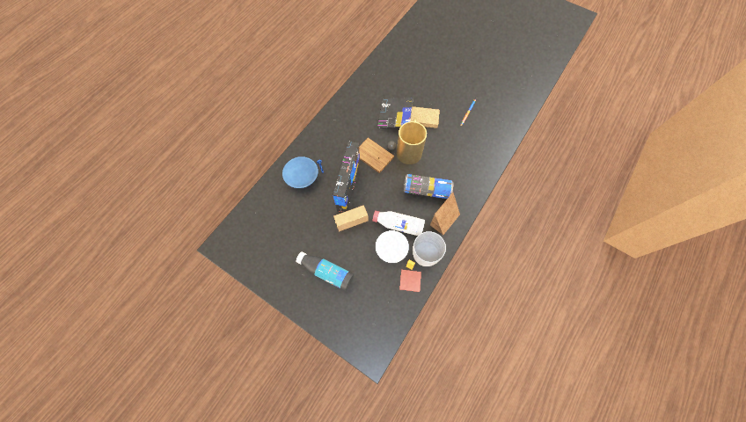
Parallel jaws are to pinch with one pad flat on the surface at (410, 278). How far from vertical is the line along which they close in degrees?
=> around 0°
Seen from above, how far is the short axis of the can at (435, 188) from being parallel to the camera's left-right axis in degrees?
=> around 80°
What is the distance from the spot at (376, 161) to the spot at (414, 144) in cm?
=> around 14.0 centimetres
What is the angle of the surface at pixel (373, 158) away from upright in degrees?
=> around 89°
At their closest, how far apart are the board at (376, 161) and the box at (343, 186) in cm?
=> around 1.1 centimetres
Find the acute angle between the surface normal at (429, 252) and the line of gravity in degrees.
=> around 0°
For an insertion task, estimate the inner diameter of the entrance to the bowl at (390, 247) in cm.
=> around 8.5 centimetres
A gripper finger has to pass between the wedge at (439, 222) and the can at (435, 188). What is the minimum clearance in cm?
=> around 0.9 centimetres
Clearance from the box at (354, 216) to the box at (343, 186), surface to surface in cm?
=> around 1.2 centimetres
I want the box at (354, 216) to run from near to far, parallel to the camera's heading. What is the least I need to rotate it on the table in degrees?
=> around 69°
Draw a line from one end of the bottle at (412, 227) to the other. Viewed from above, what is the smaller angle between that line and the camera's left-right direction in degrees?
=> around 15°
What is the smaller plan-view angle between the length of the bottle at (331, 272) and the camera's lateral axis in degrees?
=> around 26°
